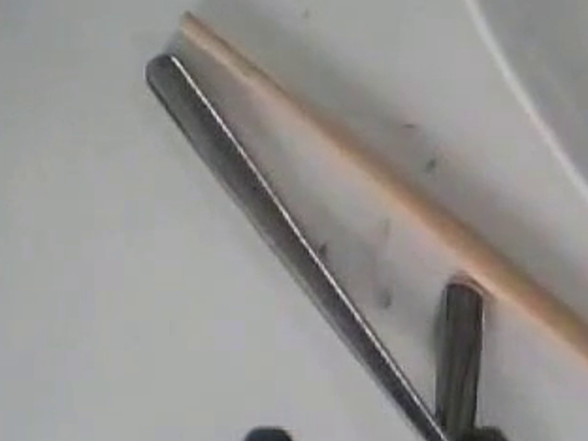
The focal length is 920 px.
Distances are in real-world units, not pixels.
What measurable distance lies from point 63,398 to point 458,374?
91mm

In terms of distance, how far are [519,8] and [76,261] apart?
123 millimetres

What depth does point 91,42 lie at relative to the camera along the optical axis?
23.0 centimetres

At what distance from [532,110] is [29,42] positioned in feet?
0.401

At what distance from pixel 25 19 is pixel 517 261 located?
0.431ft

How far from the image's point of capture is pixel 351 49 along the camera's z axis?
0.227 m

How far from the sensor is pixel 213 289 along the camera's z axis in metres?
0.219

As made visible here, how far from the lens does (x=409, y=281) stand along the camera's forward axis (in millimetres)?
217

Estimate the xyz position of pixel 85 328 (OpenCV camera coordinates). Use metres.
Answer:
(-0.048, 0.025, 0.219)

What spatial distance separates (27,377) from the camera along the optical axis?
0.217m

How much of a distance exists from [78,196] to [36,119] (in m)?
0.021

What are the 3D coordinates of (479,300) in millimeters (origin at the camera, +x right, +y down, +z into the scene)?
(44, 19, 216)

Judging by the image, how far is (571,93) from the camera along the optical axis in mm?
223

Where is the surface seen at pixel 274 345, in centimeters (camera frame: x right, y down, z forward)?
(-0.5, 2.9, 21.6)

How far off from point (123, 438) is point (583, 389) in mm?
107

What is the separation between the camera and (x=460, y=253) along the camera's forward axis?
0.218 metres

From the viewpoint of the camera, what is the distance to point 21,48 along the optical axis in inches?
9.07

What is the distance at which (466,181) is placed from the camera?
22.1cm
